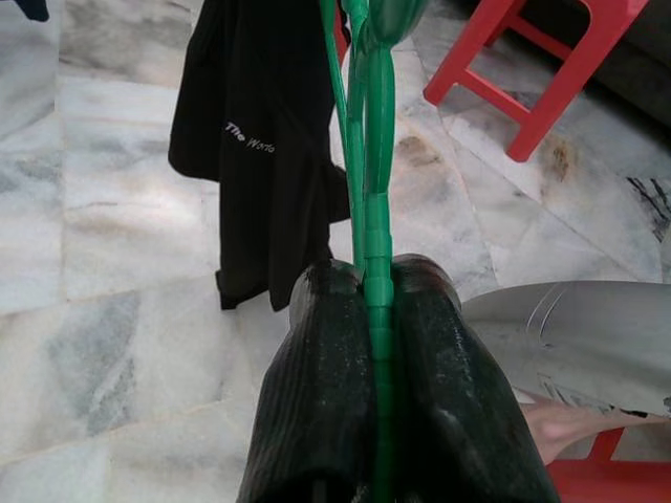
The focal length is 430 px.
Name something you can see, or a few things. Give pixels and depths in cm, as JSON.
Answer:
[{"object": "bar", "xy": [374, 262], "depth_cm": 7.8}]

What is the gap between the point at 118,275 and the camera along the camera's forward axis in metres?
0.808

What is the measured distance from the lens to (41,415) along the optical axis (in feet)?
2.279

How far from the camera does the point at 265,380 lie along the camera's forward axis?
68 mm

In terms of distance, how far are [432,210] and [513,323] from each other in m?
0.694

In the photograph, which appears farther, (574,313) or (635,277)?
(635,277)

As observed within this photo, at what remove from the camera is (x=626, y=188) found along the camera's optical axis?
117.2cm

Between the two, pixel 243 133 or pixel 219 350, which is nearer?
pixel 243 133

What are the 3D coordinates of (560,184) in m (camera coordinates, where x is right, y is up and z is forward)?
(0.588, 0.187, 1.130)

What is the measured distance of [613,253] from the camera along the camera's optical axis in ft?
3.518

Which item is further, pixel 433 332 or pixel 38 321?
pixel 38 321

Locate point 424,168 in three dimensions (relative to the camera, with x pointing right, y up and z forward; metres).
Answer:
(0.209, 0.215, 1.057)

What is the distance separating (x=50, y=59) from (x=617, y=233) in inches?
56.95

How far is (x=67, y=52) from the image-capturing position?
0.980m

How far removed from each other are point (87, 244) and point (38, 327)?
0.171 meters

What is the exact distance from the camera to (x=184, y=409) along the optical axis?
740 millimetres

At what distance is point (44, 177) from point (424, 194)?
82.2 cm

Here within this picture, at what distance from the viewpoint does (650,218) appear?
114.0 cm
